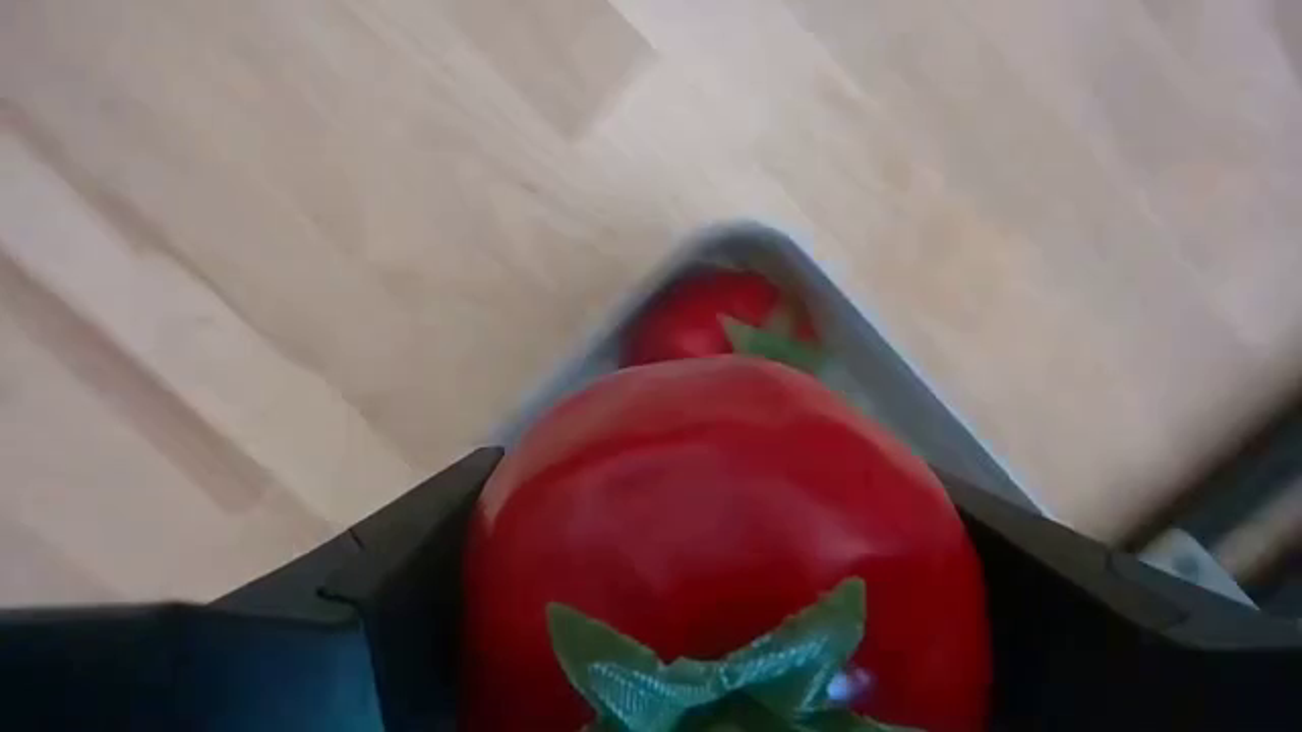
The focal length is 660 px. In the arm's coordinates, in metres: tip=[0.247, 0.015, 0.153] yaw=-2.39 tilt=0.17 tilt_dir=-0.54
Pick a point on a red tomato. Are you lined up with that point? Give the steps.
Red tomato: pixel (702, 491)
Spot straight below the gripper: (717, 479)
Offset right in the image ≈ -0.003 m
Offset up in the image ≈ 0.014 m
Image right, in the arm's axes = (cos(yaw), sin(yaw)) = (cos(-2.39), sin(-2.39)) = (-0.731, -0.683)
Image up, in the arm's axes = (-sin(yaw), cos(yaw)) = (0.683, -0.731)
Move = offset right * image right + offset up * image up = -0.003 * (-0.731, -0.683) + 0.014 * (0.683, -0.731) = (0.012, -0.008) m
New position = tip + move = (0.247, 0.015) + (0.012, -0.008) = (0.259, 0.007) m
Distance to move = sqrt(0.012^2 + (-0.008)^2) = 0.014 m
Lined up (within 0.02 m)? 0.014 < 0.02, so yes
